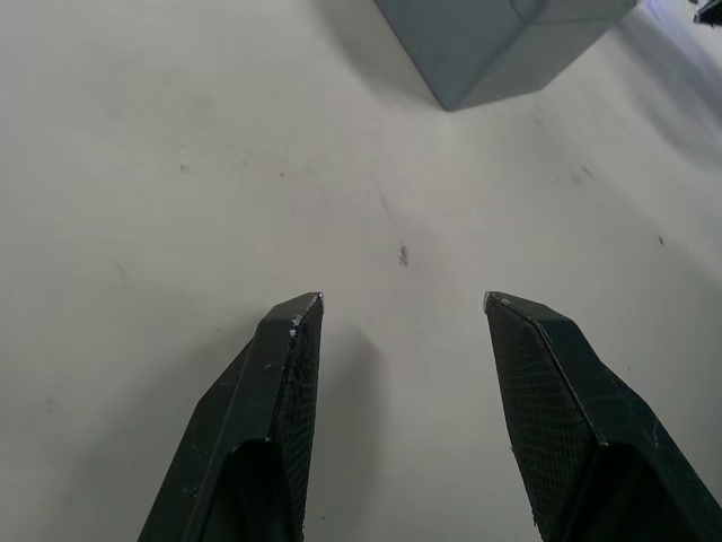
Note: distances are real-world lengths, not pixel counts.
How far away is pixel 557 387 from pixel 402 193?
89mm

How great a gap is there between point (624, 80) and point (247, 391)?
0.277m

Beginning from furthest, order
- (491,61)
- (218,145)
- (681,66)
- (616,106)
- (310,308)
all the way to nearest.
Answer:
(681,66)
(616,106)
(491,61)
(218,145)
(310,308)

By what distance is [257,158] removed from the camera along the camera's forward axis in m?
0.124

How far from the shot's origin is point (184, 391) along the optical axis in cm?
9.3

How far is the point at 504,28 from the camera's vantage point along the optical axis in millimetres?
144

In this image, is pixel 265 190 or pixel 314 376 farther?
pixel 265 190

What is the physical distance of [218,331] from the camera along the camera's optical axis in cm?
10.1

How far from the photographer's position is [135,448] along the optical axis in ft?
0.279

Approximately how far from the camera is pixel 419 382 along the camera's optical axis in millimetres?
117

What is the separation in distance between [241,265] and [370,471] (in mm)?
57

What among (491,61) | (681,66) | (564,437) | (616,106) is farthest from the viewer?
(681,66)

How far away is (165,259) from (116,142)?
3.3 cm

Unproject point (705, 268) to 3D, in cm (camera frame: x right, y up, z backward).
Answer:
(16.5, 0.0, -21.2)

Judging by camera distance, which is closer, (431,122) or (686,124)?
(431,122)

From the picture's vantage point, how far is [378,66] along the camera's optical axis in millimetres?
161

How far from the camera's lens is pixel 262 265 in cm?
11.2

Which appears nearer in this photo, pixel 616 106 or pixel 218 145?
pixel 218 145

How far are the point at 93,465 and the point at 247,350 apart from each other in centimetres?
4.0

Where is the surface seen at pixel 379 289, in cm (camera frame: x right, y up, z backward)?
(0.5, -0.6, -12.4)

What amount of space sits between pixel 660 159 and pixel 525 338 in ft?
0.703

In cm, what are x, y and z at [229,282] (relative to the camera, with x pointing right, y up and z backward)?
(-3.2, -0.3, -10.7)

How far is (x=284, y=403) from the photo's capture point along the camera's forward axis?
0.063 meters
